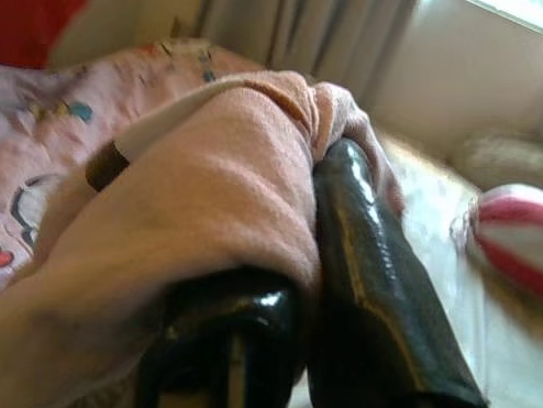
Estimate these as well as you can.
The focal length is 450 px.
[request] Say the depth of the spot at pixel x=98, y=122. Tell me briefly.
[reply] Relative to the camera, the spot at pixel x=98, y=122 sits at a depth of 81.5 cm.
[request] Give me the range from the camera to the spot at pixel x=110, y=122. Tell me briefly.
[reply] The depth of the spot at pixel x=110, y=122 is 83.4 cm.
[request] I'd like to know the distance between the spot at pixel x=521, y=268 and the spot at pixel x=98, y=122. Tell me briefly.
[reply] Between the spot at pixel x=521, y=268 and the spot at pixel x=98, y=122, the distance is 90.1 cm.
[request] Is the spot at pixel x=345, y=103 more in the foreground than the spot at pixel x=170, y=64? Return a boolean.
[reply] true
